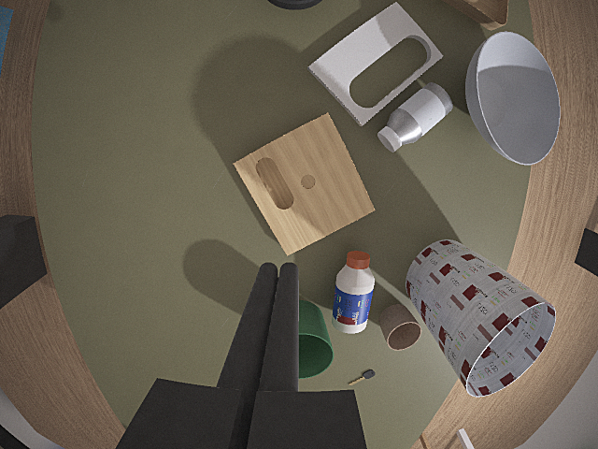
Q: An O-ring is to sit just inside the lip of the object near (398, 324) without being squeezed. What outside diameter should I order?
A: 2.1 inches
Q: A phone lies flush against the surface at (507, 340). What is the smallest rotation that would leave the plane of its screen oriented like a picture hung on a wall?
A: 1°
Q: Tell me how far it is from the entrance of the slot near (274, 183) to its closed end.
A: 0.6 inches
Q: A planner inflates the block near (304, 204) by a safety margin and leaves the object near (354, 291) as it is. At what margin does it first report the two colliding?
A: 1.4 inches
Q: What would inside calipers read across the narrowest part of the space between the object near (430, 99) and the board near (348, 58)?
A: 0.5 inches
